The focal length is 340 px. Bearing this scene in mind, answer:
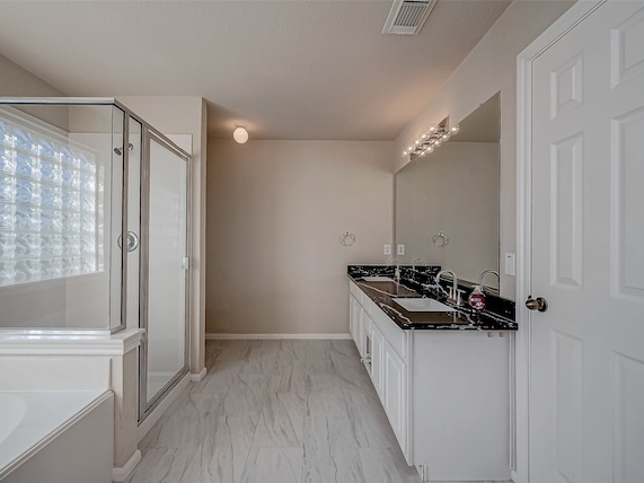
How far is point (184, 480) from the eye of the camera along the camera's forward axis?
1711 mm

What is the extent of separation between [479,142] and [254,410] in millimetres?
2390

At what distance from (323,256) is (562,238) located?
295cm

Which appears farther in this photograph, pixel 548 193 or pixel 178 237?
pixel 178 237

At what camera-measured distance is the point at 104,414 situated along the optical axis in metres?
1.61

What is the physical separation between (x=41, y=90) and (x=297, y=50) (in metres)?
2.12

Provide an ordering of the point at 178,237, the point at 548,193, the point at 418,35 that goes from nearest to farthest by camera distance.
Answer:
the point at 548,193 → the point at 418,35 → the point at 178,237

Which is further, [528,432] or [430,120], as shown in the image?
[430,120]

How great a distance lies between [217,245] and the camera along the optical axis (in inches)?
165

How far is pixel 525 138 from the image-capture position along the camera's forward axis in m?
1.69

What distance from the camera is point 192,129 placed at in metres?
2.99

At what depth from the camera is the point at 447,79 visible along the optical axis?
2.61m

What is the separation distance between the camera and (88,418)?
1.50 metres

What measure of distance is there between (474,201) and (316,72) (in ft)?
4.81

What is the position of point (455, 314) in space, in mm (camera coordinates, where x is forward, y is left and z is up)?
(1928, -753, -413)

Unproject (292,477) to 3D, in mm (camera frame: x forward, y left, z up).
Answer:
(1745, 155, -1232)

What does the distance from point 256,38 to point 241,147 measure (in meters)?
2.19

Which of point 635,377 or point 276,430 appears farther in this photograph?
point 276,430

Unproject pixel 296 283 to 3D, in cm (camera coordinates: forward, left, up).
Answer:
(421, 33, -53)

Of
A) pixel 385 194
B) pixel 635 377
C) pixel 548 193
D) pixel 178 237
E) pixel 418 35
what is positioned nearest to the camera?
pixel 635 377

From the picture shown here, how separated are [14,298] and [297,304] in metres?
2.72

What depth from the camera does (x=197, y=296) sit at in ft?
9.88

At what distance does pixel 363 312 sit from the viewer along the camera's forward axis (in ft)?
10.1
